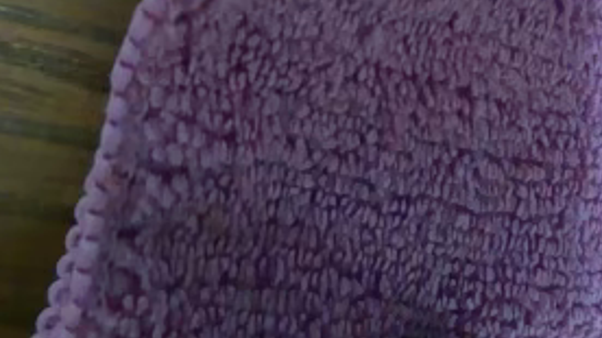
Find the depth of the point at <145, 94>. Use inches. Tell me briefly. Maybe 3.1 inches.
Find the depth of the point at <201, 86>. Use inches. Tell me briefly. Maybe 3.2 inches.
Find the depth of the point at <487, 134>. Use inches. Tell me briefly. Maybe 3.7 inches.
Find the depth of the point at <522, 142>. Use inches. Tell me briefly. Maybe 3.8 inches.
